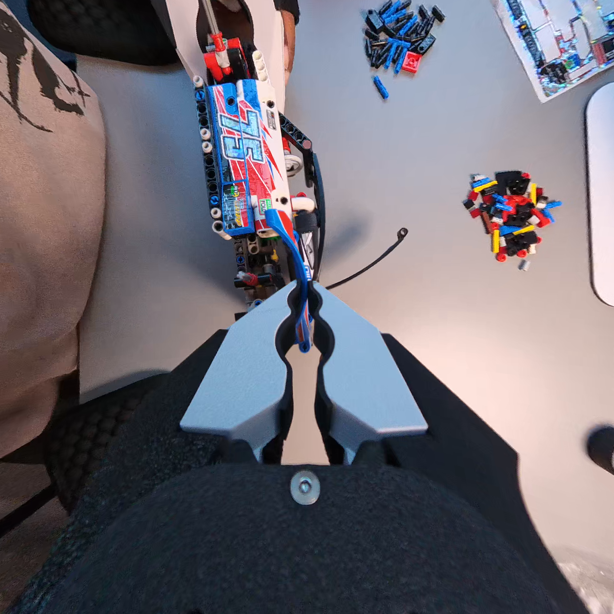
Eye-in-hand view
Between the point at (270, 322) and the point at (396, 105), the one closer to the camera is the point at (270, 322).
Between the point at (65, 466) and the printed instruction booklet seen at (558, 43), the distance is twenty-six inches.
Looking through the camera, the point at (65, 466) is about eleven inches away.
